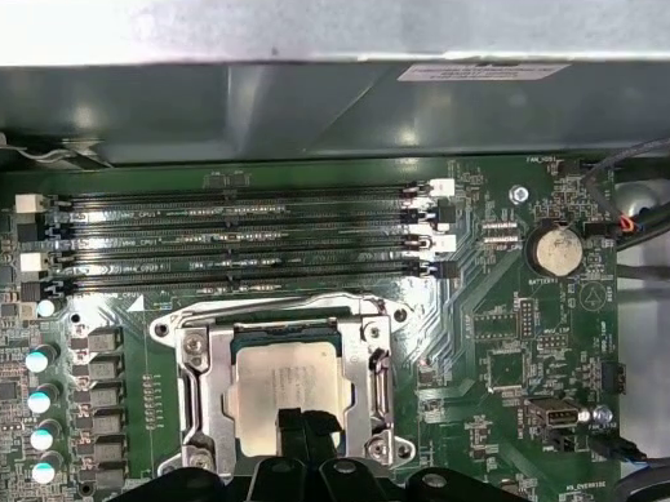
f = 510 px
1. Let's figure out how wide the round coin battery seen at (555,251) is.
0.9 inches
2. The cpu seen at (288,390) is how far from the camera?
7.6 inches
